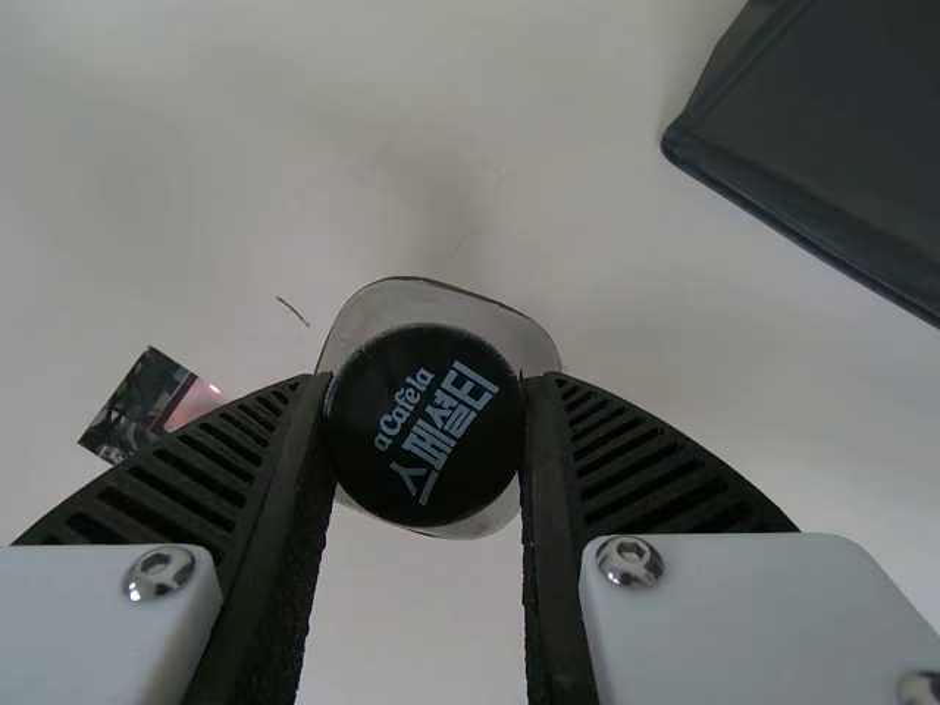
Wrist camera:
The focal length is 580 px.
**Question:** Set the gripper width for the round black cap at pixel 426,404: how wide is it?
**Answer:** Roughly 1.4 in

